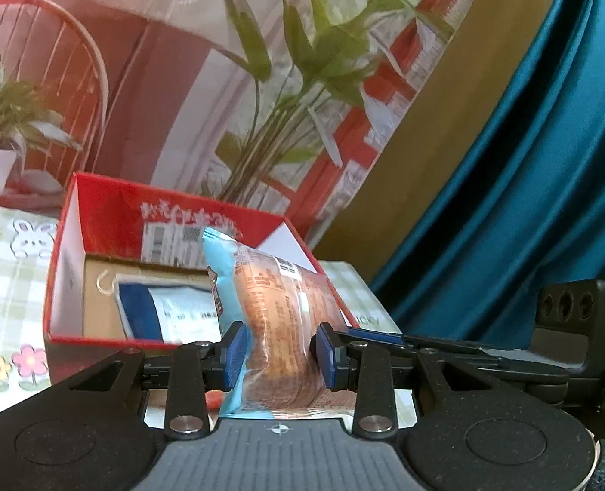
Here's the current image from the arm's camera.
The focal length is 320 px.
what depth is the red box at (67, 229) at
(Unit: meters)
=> 0.238
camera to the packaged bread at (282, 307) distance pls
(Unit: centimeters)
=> 15.3
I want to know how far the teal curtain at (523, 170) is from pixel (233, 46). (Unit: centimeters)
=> 58.9
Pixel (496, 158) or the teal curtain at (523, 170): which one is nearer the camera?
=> teal curtain at (523, 170)
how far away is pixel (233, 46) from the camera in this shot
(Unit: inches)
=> 16.0
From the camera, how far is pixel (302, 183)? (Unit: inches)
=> 24.6
